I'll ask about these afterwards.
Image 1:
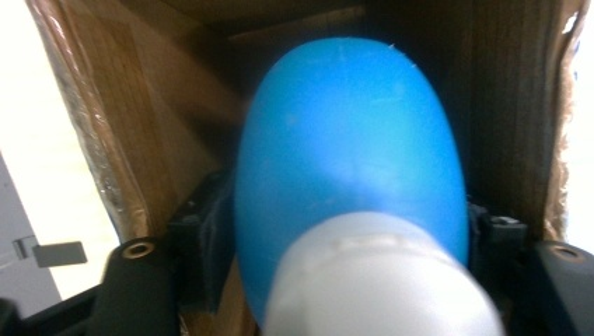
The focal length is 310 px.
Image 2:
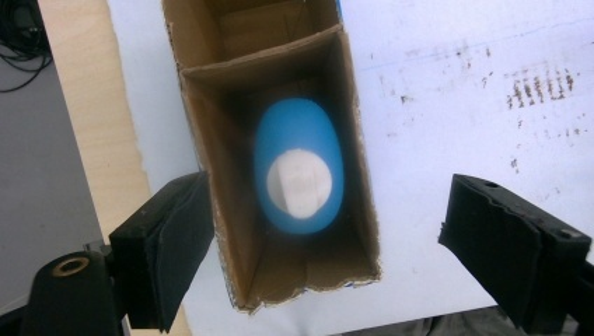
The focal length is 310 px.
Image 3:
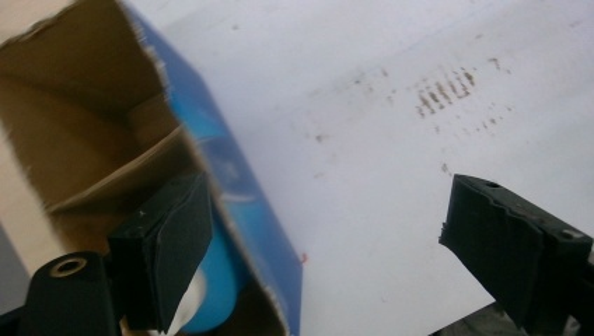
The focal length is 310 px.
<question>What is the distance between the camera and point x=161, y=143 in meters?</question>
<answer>~0.178 meters</answer>
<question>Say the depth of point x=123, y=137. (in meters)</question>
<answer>~0.313 meters</answer>
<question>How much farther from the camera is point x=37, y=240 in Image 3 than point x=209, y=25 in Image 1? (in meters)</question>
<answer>0.222 meters</answer>
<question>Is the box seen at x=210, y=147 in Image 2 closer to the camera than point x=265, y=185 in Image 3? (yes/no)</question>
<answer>yes</answer>
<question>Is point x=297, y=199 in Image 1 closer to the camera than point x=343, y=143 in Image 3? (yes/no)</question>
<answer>yes</answer>
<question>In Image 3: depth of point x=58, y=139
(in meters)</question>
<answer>~0.219 meters</answer>
